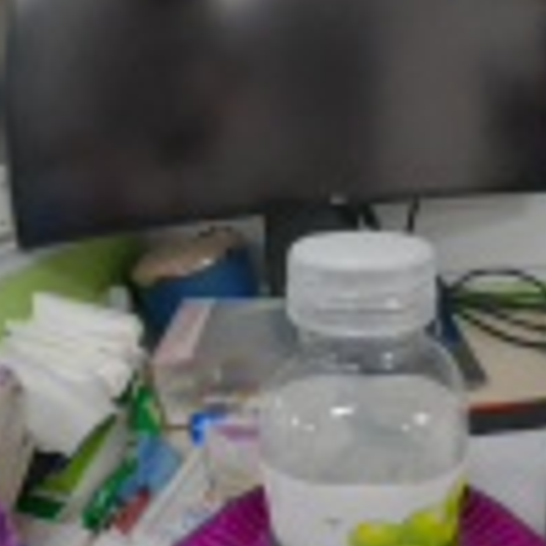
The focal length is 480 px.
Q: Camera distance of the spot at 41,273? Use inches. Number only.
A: 15.8
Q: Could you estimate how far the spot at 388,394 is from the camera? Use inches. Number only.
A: 3.9
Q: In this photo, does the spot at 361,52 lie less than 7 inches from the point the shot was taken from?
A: Nope
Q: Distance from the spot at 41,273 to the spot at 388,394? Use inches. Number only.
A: 15.2
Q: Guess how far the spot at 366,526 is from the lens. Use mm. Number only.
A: 97
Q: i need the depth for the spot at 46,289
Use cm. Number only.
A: 40.8
